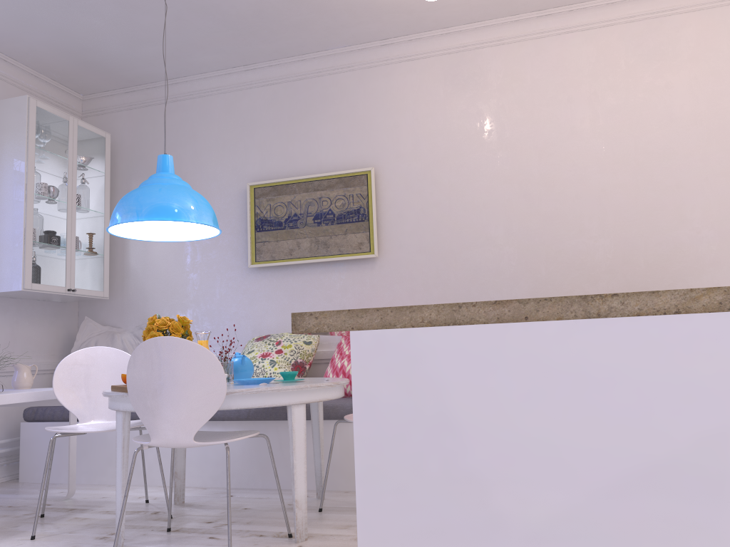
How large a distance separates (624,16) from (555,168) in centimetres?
105

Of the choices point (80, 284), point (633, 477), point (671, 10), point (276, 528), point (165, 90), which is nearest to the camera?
point (633, 477)

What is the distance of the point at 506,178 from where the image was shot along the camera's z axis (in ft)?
13.6

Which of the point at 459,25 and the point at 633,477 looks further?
the point at 459,25

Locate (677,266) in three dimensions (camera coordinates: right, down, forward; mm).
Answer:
(1880, -45, 3802)

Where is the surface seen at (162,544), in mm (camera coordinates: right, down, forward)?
(-837, 1119, 2608)

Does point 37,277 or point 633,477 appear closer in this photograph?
point 633,477

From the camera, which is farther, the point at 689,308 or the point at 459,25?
the point at 459,25

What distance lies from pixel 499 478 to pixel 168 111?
14.9 ft

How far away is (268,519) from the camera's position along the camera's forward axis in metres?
2.94

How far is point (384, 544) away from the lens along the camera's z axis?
1.25 m

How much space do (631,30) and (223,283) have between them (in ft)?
10.7

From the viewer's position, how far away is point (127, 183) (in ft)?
16.5

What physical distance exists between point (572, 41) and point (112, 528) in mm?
3878

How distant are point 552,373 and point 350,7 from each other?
11.2 feet

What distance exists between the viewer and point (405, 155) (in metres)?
4.38

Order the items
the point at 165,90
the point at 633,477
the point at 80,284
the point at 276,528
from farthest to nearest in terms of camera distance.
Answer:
the point at 165,90 → the point at 80,284 → the point at 276,528 → the point at 633,477

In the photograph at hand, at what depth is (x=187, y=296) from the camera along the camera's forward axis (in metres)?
4.77

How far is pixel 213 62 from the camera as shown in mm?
4679

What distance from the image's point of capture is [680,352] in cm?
113

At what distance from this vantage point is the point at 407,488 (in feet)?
4.09

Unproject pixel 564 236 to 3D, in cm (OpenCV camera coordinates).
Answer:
(127, -23, 401)

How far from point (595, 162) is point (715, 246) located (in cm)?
86
